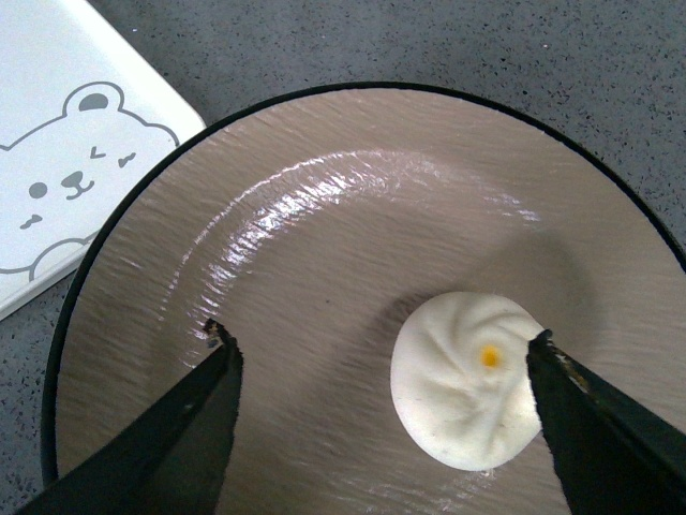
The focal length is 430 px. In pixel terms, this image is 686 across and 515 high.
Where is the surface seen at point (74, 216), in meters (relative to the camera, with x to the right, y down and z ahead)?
(-0.136, -0.024, 0.215)

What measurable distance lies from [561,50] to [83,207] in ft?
0.928

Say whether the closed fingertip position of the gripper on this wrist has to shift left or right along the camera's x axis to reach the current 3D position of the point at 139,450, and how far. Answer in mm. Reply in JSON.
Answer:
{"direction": "left", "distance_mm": 41}

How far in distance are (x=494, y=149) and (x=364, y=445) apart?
4.97 inches

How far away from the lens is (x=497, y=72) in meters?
0.247

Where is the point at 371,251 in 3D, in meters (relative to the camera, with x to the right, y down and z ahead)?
(0.012, -0.005, 0.182)

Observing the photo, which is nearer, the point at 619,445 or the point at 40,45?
the point at 619,445

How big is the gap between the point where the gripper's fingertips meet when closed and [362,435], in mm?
68

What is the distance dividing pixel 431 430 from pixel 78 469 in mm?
101

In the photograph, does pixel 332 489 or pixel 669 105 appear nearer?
pixel 332 489

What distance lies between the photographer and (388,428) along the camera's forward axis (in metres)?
0.155

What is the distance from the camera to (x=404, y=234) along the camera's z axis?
0.599ft

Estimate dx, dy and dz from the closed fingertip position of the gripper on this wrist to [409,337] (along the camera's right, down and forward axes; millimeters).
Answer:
(13, 7, 47)

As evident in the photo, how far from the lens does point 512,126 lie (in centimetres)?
17.1

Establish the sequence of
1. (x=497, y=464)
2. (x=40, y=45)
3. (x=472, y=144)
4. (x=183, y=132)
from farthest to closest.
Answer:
(x=40, y=45), (x=183, y=132), (x=472, y=144), (x=497, y=464)

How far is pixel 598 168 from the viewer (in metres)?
0.163

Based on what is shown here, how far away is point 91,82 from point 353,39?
15.8 cm

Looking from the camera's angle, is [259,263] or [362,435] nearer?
[362,435]

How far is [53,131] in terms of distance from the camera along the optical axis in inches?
9.42

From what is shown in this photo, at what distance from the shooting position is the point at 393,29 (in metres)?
0.259

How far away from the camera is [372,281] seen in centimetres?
17.8

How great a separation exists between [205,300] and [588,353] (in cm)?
14.5

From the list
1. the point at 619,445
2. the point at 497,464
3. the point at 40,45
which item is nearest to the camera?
the point at 619,445

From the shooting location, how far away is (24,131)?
0.790ft

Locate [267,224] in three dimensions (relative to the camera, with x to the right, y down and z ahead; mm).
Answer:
(-31, -17, 179)

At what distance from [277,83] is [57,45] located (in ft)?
0.484

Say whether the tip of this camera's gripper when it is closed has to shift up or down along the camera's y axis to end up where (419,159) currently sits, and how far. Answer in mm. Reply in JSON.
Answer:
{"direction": "up", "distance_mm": 63}
